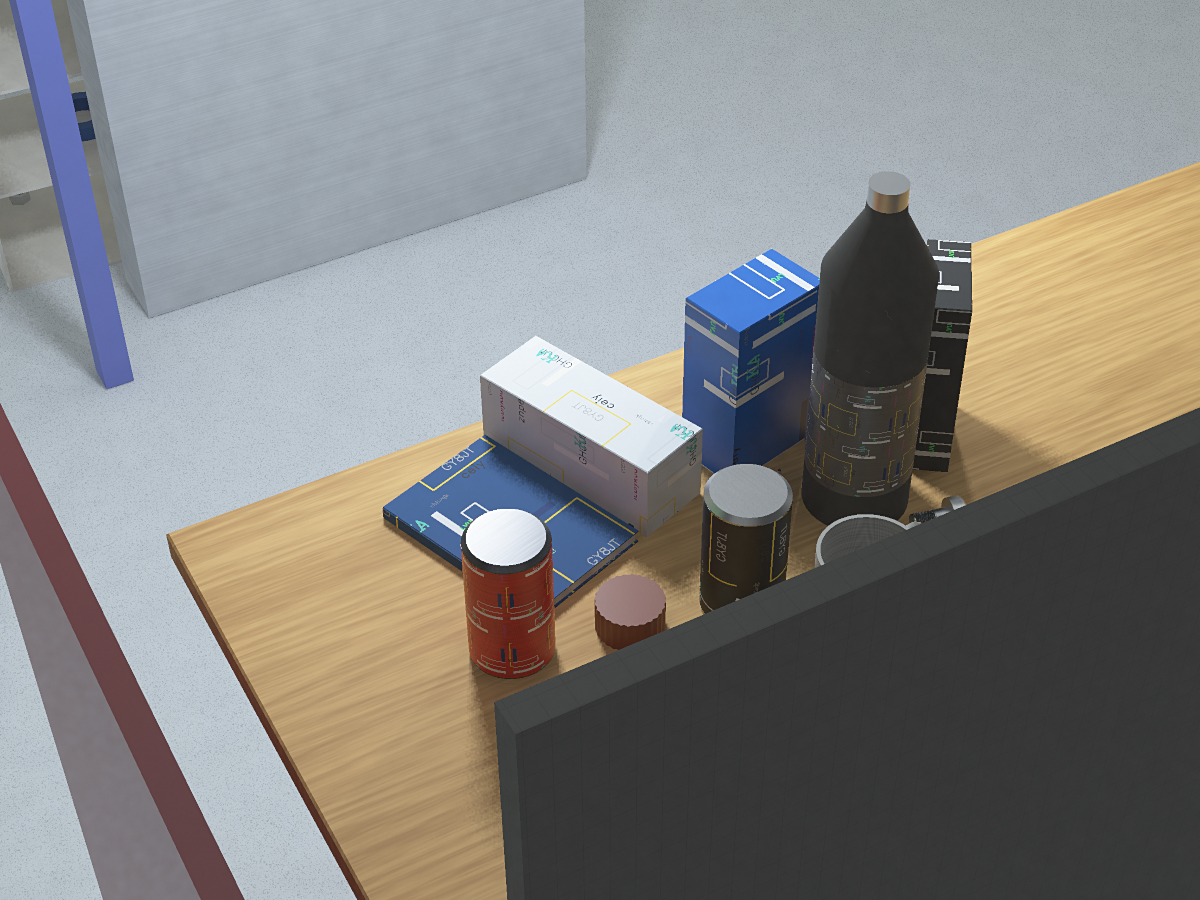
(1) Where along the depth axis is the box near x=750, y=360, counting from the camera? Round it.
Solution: The camera is 1.6 m from the box near x=750, y=360.
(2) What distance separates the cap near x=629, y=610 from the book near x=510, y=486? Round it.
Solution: 0.2 m
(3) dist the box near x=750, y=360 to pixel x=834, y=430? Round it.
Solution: ~0.1 m
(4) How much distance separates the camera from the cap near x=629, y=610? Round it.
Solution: Roughly 1.5 m.
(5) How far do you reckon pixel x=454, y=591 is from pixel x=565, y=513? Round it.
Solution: About 0.1 m.
